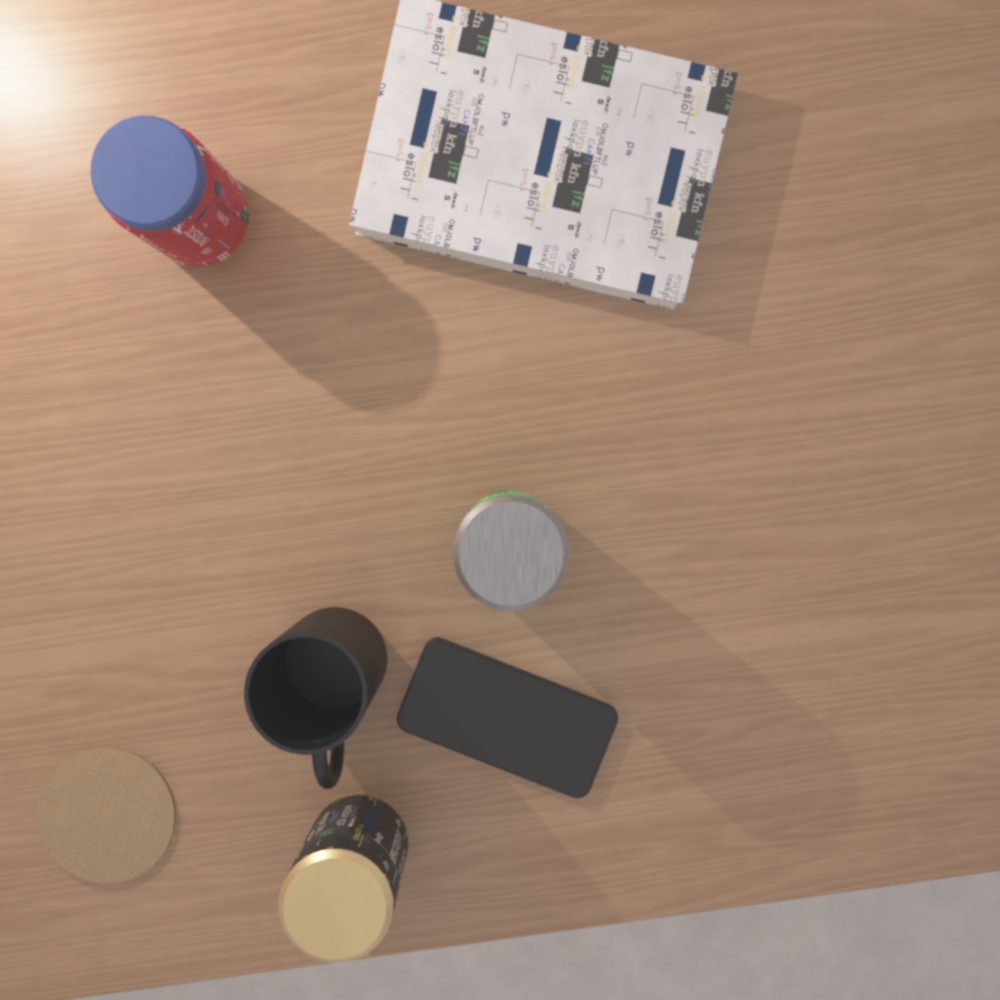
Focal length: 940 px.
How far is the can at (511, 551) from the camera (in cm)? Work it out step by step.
True span ~ 7.3 cm
Edge pixels: (477, 599), (544, 505)
Span in the image = sqrt((544 - 477)**2 + (599 - 505)**2) = 115 px
Distance = focal length * true span / span in the image = 940 * 7.3 / 115 = 59.7 cm
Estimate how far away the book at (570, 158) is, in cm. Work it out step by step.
True span ~ 24.2 cm
Edge pixels: (375, 112), (709, 191)
Span in the image = sqrt((709 - 375)**2 + (191 - 112)**2) = 343 px
Distance = focal length * true span / span in the image = 940 * 24.2 / 343 = 66.3 cm
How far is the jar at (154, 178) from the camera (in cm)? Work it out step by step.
True span ~ 11.8 cm
Edge pixels: (107, 131), (230, 254)
Span in the image = sqrt((230 - 107)**2 + (254 - 131)**2) = 174 px
Distance = focal length * true span / span in the image = 940 * 11.8 / 174 = 63.7 cm
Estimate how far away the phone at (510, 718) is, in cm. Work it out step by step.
True span ~ 15.3 cm
Edge pixels: (411, 680), (603, 755)
Span in the image = sqrt((603 - 411)**2 + (755 - 680)**2) = 206 px
Distance = focal length * true span / span in the image = 940 * 15.3 / 206 = 69.8 cm
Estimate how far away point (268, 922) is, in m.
0.715
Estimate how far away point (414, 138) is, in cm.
66.6
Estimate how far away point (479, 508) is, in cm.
59.6
